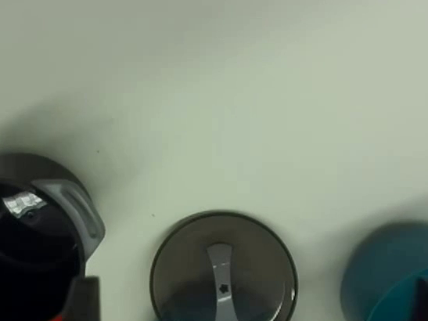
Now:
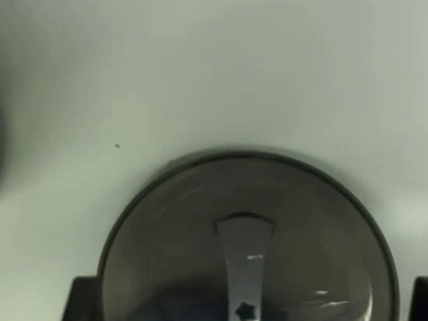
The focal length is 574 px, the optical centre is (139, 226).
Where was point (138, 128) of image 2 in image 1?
[163, 206]
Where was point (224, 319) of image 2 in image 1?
[214, 294]
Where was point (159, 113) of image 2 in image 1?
[172, 198]
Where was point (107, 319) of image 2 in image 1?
[157, 301]
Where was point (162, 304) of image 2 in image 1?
[183, 292]
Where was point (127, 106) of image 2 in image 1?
[157, 196]
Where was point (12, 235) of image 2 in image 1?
[101, 265]
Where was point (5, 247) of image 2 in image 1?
[97, 272]
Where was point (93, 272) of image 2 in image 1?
[145, 280]
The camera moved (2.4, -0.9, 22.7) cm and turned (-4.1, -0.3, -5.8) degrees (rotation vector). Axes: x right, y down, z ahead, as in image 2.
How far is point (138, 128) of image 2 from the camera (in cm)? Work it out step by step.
Match in image 1: (163, 206)
Lens distortion: small
With the camera's turn undone = (163, 206) rotated by (4.1, 0.3, 5.8) degrees = (170, 167)
Shift in y = 167 - 128 = 39 px
Pixels from centre = 167 - 226 = -59 px
Depth = (focal length · move down - pixels from centre · move ahead) / shift = (574 · (-0.9) - (-59) · 22.7) / 39 = (-516.6 - (-1339.3)) / 39 = 822.7 / 39 = 21.1 cm
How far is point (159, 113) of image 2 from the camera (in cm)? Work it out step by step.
Match in image 1: (172, 198)
Lens distortion: small
With the camera's turn undone = (172, 198) rotated by (4.1, 0.3, 5.8) degrees = (180, 160)
Shift in y = 160 - 113 = 47 px
Pixels from centre = 160 - 226 = -66 px
Depth = (focal length · move down - pixels from centre · move ahead) / shift = (574 · (-0.9) - (-66) · 22.7) / 47 = (-516.6 - (-1498.2)) / 47 = 981.6 / 47 = 20.9 cm
